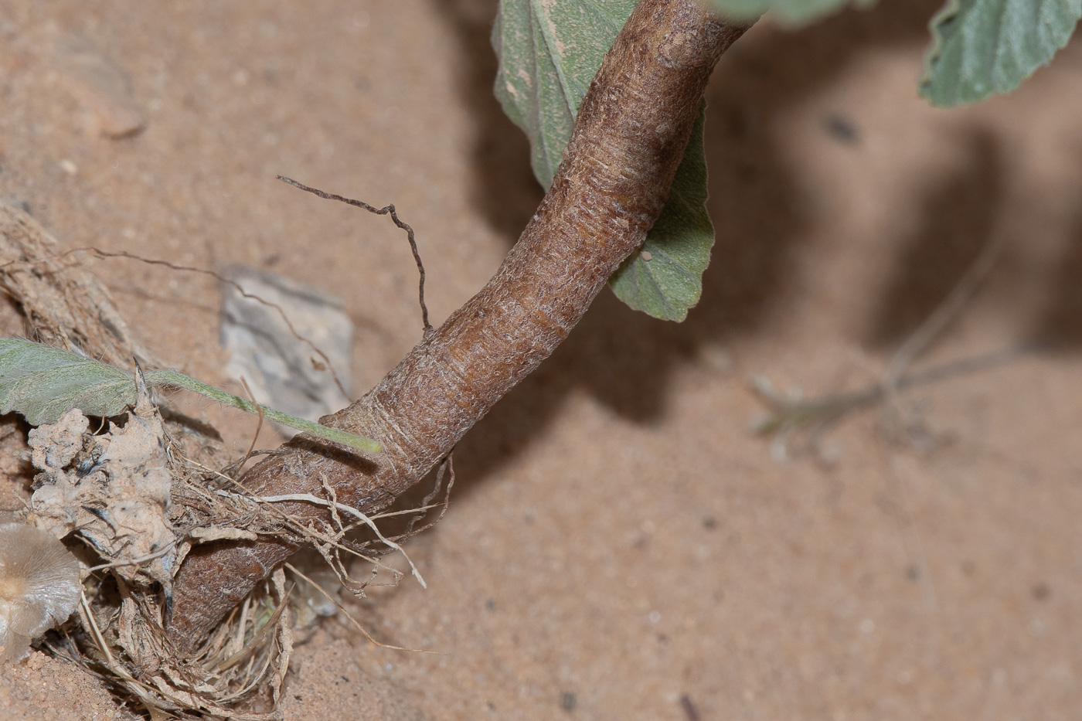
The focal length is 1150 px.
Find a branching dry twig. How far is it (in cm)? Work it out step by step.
Position in the image: (396, 222)
Opposite edges: (284, 175), (432, 329)
Apparent size = sqrt((432 - 284)^2 + (329 - 175)^2) = 214 px
Actual size ≈ 1.5 cm
Depth = focal length * actual size / apparent size = 1150 * 1.5 / 214 = 8.1 cm
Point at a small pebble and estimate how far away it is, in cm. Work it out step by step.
Position in the image: (100, 86)
Opposite edges: (62, 38), (135, 132)
Apparent size = sqrt((135 - 62)^2 + (132 - 38)^2) = 119 px
Actual size ≈ 1.1 cm
Depth = focal length * actual size / apparent size = 1150 * 1.1 / 119 = 10.6 cm
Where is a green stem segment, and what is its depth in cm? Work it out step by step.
Position in the image: (260, 409)
Opposite edges: (145, 372), (379, 450)
Apparent size = sqrt((379 - 145)^2 + (450 - 372)^2) = 247 px
Actual size ≈ 1.7 cm
Depth = focal length * actual size / apparent size = 1150 * 1.7 / 247 = 7.9 cm
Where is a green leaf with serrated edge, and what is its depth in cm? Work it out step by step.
Position in the image: (672, 246)
Opposite edges: (652, 315), (702, 111)
Apparent size = sqrt((702 - 652)^2 + (315 - 111)^2) = 210 px
Actual size ≈ 1.6 cm
Depth = focal length * actual size / apparent size = 1150 * 1.6 / 210 = 8.8 cm
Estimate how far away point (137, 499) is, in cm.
7.7
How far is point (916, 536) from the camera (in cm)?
13.1
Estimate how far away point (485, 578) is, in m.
0.105
